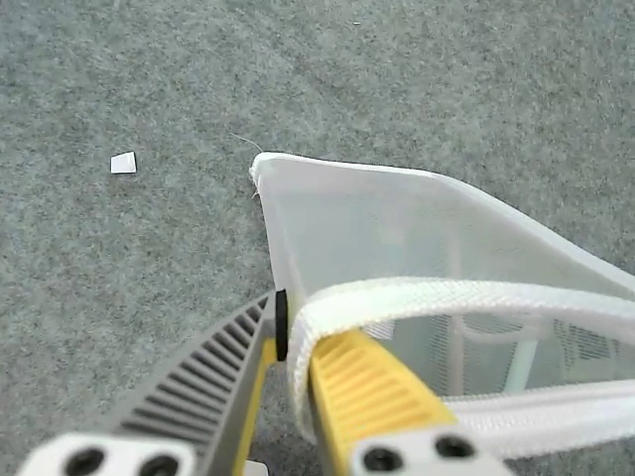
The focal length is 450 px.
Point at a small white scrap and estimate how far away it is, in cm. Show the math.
Pixel: (123, 163)
Edge pixels: (111, 164), (135, 162)
Span in the image = sqrt((135 - 111)^2 + (164 - 162)^2) = 24 px
Real span ≈ 1.5 cm
Depth = focal length * real span / span in the image = 450 * 1.5 / 24 = 28.1 cm
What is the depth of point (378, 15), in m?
0.305
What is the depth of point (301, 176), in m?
0.284
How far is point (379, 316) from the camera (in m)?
0.115
